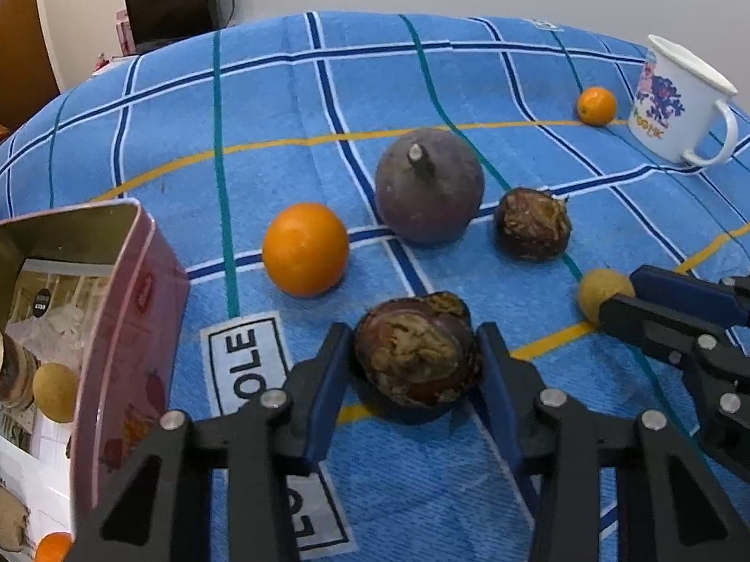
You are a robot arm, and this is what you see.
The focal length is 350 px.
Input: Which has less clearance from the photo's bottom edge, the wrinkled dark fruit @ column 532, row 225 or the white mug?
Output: the wrinkled dark fruit
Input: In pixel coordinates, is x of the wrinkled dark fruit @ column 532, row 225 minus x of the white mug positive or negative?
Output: negative
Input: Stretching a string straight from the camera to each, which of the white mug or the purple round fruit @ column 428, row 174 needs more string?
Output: the white mug
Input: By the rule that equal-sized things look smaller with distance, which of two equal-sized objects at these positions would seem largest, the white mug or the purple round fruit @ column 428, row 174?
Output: the purple round fruit
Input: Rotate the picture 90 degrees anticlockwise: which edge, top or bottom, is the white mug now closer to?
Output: top
